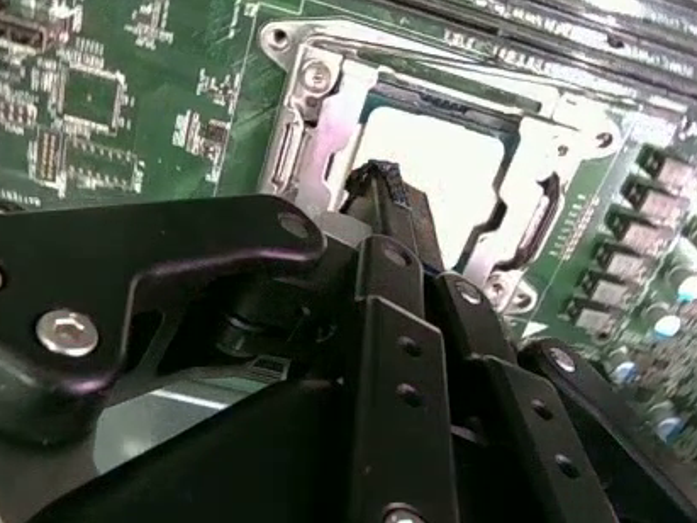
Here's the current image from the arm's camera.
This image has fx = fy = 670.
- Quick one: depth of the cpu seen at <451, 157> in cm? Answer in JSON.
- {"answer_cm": 18.5}
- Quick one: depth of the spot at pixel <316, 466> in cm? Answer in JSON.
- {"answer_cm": 7.8}
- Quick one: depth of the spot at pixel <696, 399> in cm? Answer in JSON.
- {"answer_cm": 24.0}
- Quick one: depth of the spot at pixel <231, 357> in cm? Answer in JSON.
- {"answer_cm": 11.7}
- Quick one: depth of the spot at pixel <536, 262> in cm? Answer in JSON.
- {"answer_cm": 21.1}
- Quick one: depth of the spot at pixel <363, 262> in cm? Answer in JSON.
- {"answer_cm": 12.0}
